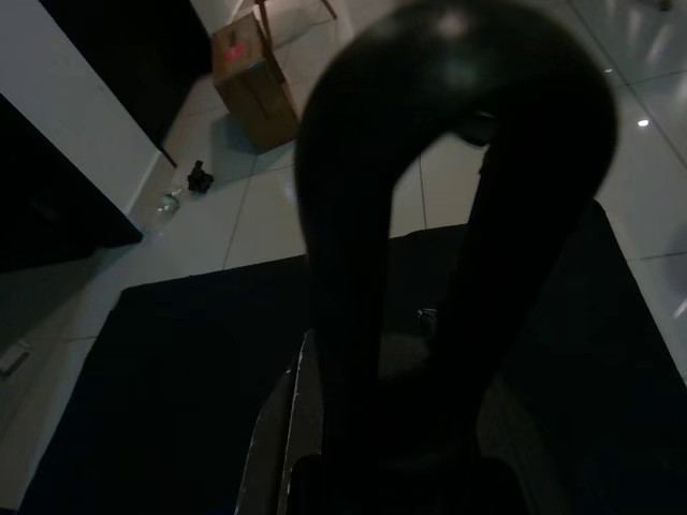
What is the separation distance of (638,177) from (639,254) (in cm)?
19.5

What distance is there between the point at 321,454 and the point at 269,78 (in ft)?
4.004

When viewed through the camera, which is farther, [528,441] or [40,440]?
[40,440]

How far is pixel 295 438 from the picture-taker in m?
0.068

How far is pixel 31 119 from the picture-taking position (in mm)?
966

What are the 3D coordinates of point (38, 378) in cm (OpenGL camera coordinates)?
(-70.9, -28.6, -100.9)

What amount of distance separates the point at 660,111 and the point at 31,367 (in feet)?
5.053

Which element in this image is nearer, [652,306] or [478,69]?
[478,69]

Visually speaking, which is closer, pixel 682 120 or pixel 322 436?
pixel 322 436

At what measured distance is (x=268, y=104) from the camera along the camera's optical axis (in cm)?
121.2

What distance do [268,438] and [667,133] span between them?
3.572ft

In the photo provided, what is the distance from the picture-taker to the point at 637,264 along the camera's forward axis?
727 mm

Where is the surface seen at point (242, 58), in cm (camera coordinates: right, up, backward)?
(-27.5, 53.8, -118.1)

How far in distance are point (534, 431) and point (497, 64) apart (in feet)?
0.192

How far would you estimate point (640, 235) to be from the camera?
0.763 m

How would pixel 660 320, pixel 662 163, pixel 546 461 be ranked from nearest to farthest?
pixel 546 461 → pixel 660 320 → pixel 662 163

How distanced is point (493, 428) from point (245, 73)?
121.7cm

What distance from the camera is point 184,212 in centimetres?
126.0

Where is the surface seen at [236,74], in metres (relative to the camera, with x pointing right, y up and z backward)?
(-0.280, 0.476, -1.139)

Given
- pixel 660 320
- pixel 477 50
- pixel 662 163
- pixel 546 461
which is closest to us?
pixel 477 50

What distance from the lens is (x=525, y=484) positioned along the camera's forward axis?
0.207 feet

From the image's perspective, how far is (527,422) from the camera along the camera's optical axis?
7.4cm

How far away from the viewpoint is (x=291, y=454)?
0.066m
